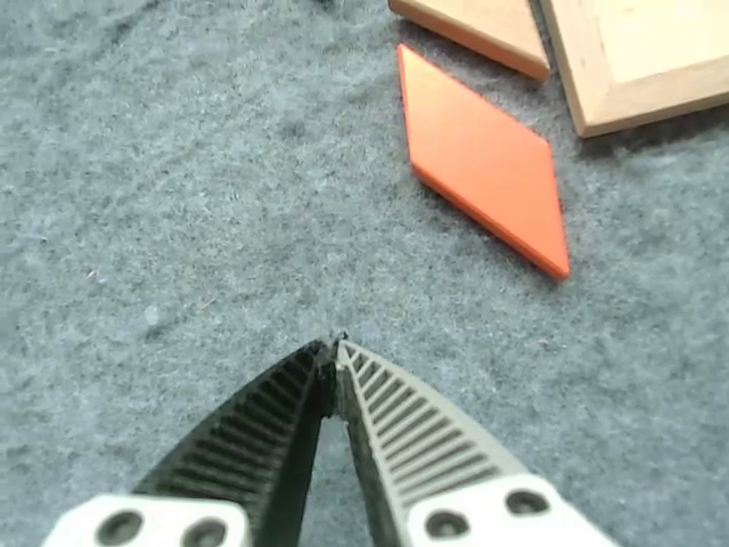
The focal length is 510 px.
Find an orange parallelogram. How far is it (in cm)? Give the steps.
Pixel: (484, 170)
Edge pixels: (452, 203), (513, 118)
Apparent size = sqrt((513 - 452)**2 + (203 - 118)**2) = 105 px
Physical size ~ 2.6 cm
Distance = focal length * physical size / apparent size = 510 * 2.6 / 105 = 12.6 cm
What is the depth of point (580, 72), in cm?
12.9
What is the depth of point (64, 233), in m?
0.160
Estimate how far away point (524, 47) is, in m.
0.132
